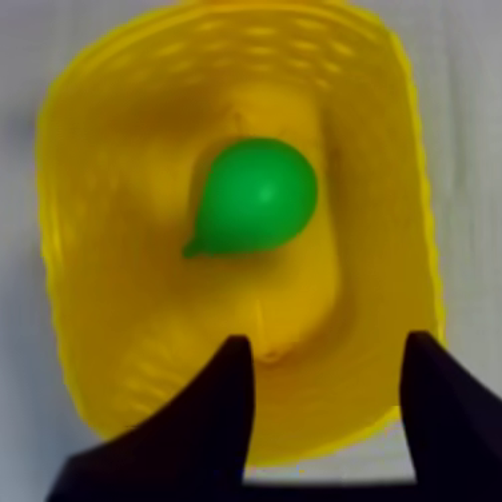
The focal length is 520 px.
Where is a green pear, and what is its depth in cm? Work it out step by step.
Location: (251, 198)
Endpoints: (200, 196), (317, 196)
Size in pixels = 317 − 200 = 117 px
Actual size ≈ 6.8 cm
Depth = focal length × actual size ÷ size in pixels = 520 × 6.8 ÷ 117 = 30.2 cm
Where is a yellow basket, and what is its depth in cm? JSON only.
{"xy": [72, 334], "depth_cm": 24.2}
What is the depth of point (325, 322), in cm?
34.5
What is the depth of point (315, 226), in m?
0.346
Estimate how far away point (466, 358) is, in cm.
35.1
